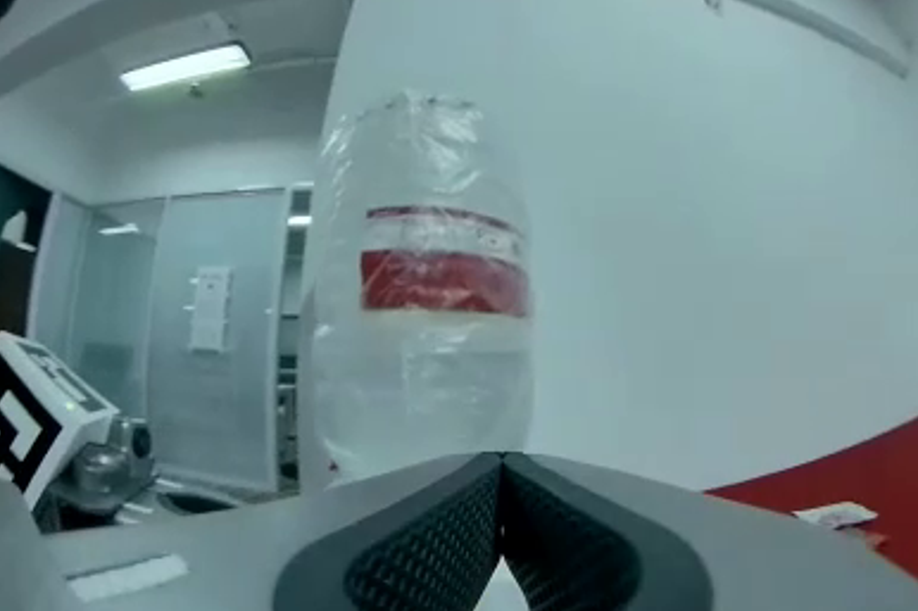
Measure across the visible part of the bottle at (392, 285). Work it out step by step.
Actual size ≈ 21.1 cm
Edges: (313, 289), (527, 279)
Size in the image = √((527 - 313)² + (289 - 279)²) = 214 px
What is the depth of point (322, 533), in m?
0.060
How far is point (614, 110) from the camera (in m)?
0.670
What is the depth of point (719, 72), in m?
0.726
